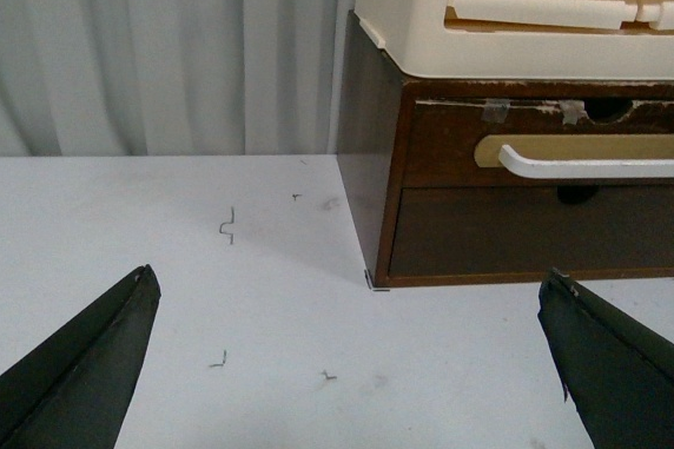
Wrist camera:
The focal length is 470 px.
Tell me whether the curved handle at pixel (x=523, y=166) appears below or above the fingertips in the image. Above
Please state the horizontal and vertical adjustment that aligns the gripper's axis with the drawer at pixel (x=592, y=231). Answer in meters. Right by 0.271 meters; down by 0.199 meters
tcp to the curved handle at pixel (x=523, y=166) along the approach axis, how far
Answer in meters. 0.240 meters
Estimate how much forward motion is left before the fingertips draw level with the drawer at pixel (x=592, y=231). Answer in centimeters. 27.6 centimeters
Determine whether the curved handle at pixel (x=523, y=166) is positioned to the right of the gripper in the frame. Yes
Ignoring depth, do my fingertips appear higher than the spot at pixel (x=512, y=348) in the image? Yes
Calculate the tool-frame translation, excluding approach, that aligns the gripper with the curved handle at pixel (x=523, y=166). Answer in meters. Right by 0.168 meters; down by 0.108 meters
